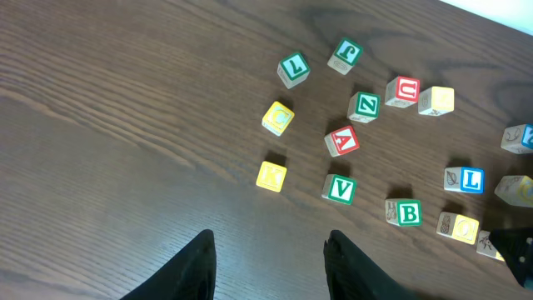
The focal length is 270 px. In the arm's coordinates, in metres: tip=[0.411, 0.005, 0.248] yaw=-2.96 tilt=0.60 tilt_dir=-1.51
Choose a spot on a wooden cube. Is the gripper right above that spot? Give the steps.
Wooden cube: at (517, 140)
Going straight down, the gripper lands at: (251, 203)
Error right in the picture ≈ 0.347 m
Error up in the picture ≈ 0.084 m
Picture right, in the arm's axes = (cos(yaw), sin(yaw)) = (cos(-2.96), sin(-2.96)) = (-0.984, -0.181)
Picture up, in the arm's axes = (-sin(yaw), cos(yaw)) = (0.181, -0.984)
Move = error right × picture right + error up × picture up = 0.347 × (-0.984, -0.181) + 0.084 × (0.181, -0.984) = (-0.326, -0.145) m
Goal = tip + move = (0.411, 0.005) + (-0.326, -0.145) = (0.085, -0.140) m
Length of the move = √((-0.326)² + (-0.145)²) = 0.357 m
Lined up (within 0.02 m)? 0.357 ≥ 0.02, so no
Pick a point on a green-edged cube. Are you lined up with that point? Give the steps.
Green-edged cube: at (363, 107)
Going straight down, the gripper lands at: (251, 203)
Error right in the picture ≈ 0.137 m
Error up in the picture ≈ 0.120 m
Picture right, in the arm's axes = (cos(yaw), sin(yaw)) = (cos(-2.96), sin(-2.96)) = (-0.984, -0.181)
Picture up, in the arm's axes = (-sin(yaw), cos(yaw)) = (0.181, -0.984)
Move = error right × picture right + error up × picture up = 0.137 × (-0.984, -0.181) + 0.120 × (0.181, -0.984) = (-0.113, -0.143) m
Goal = tip + move = (0.411, 0.005) + (-0.113, -0.143) = (0.298, -0.138) m
Length of the move = √((-0.113)² + (-0.143)²) = 0.182 m
Lined up (within 0.02 m)? 0.182 ≥ 0.02, so no
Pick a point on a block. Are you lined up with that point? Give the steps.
Block: at (348, 51)
Going straight down, the gripper lands at: (251, 203)
Error right in the picture ≈ 0.120 m
Error up in the picture ≈ 0.194 m
Picture right, in the arm's axes = (cos(yaw), sin(yaw)) = (cos(-2.96), sin(-2.96)) = (-0.984, -0.181)
Picture up, in the arm's axes = (-sin(yaw), cos(yaw)) = (0.181, -0.984)
Move = error right × picture right + error up × picture up = 0.120 × (-0.984, -0.181) + 0.194 × (0.181, -0.984) = (-0.083, -0.213) m
Goal = tip + move = (0.411, 0.005) + (-0.083, -0.213) = (0.328, -0.208) m
Length of the move = √((-0.083)² + (-0.213)²) = 0.229 m
Lined up (within 0.02 m)? 0.229 ≥ 0.02, so no
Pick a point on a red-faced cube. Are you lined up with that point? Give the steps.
Red-faced cube: at (341, 140)
Going straight down, the gripper lands at: (251, 203)
Error right in the picture ≈ 0.109 m
Error up in the picture ≈ 0.079 m
Picture right, in the arm's axes = (cos(yaw), sin(yaw)) = (cos(-2.96), sin(-2.96)) = (-0.984, -0.181)
Picture up, in the arm's axes = (-sin(yaw), cos(yaw)) = (0.181, -0.984)
Move = error right × picture right + error up × picture up = 0.109 × (-0.984, -0.181) + 0.079 × (0.181, -0.984) = (-0.093, -0.097) m
Goal = tip + move = (0.411, 0.005) + (-0.093, -0.097) = (0.318, -0.092) m
Length of the move = √((-0.093)² + (-0.097)²) = 0.134 m
Lined up (within 0.02 m)? 0.134 ≥ 0.02, so no
